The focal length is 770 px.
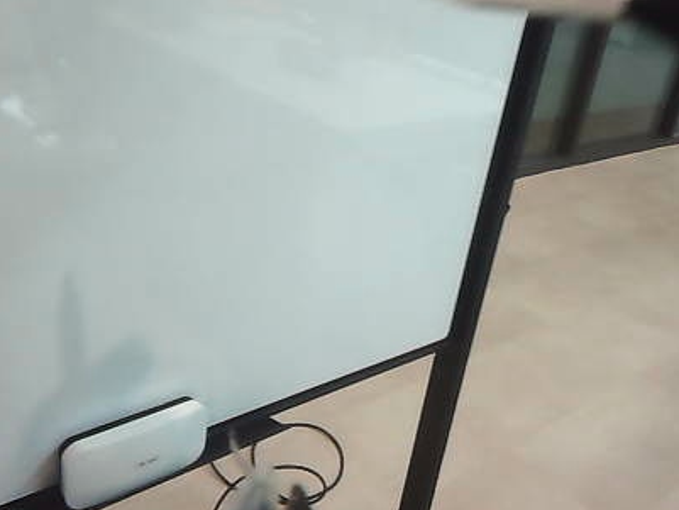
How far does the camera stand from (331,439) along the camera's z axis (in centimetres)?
181.3

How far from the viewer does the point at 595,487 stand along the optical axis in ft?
5.92

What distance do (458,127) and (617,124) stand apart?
3.58m

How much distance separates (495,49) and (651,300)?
215.7 cm

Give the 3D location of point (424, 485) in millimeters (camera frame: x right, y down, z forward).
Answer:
(119, 321, 1100)

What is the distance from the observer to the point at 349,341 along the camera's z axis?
84.3cm

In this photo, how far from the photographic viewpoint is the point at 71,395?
631 millimetres

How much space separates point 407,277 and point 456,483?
1023 mm

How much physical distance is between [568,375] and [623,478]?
16.28 inches

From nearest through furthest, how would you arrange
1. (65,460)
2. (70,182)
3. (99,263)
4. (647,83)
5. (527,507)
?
1. (70,182)
2. (99,263)
3. (65,460)
4. (527,507)
5. (647,83)

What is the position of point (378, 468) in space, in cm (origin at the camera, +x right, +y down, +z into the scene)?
(8.8, 47.7, 176.1)

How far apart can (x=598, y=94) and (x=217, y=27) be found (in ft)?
11.87

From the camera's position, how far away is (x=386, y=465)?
177.0 cm

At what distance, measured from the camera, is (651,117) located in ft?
14.00

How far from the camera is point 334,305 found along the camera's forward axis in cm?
80.2

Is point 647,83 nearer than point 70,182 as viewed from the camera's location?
No

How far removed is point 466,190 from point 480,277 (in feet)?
0.42

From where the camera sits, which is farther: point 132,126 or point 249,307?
point 249,307

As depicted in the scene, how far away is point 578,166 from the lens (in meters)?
4.03

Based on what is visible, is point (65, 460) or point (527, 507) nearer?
point (65, 460)

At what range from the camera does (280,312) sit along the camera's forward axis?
29.58 inches

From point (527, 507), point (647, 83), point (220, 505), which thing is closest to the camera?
point (220, 505)

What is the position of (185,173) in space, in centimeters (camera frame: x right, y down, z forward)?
(-12.2, -6.5, 60.9)
